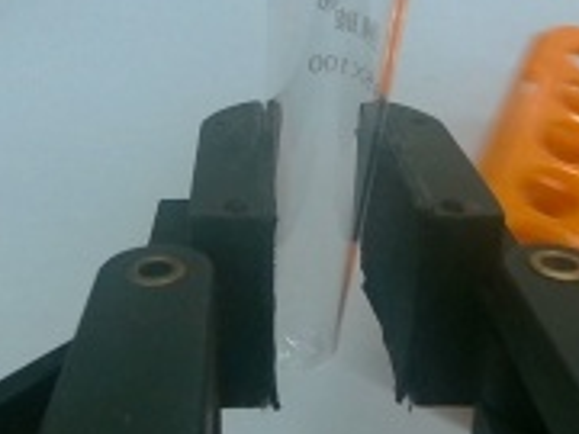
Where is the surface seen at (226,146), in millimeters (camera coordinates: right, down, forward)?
(-8, -9, 92)

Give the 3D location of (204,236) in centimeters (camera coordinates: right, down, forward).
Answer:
(-1.0, 0.2, 8.1)

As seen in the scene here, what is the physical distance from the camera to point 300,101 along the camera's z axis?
83 mm

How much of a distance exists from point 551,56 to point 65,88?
0.619 feet

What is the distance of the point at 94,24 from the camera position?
0.31m

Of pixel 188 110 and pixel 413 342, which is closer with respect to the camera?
pixel 413 342

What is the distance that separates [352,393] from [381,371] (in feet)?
0.04

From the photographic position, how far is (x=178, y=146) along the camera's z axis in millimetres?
267

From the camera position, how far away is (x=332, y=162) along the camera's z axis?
8.7 centimetres

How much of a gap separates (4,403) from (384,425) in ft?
0.50

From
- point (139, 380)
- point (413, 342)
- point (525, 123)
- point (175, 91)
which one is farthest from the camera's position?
point (175, 91)

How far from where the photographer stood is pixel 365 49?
0.265 ft

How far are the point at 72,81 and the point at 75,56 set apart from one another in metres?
0.02

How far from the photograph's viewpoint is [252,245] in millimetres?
80

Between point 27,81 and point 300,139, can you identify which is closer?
point 300,139

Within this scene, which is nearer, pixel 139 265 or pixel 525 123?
pixel 139 265

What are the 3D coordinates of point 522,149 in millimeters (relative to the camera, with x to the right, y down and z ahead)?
(67, -20, 204)

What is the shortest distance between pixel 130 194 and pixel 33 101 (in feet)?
0.22

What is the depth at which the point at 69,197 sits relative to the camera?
0.819ft

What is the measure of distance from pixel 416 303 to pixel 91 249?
174 mm

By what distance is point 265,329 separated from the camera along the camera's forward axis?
0.269 feet

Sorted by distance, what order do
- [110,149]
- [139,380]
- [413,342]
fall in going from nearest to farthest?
[139,380]
[413,342]
[110,149]

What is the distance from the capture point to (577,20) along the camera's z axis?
0.33 metres
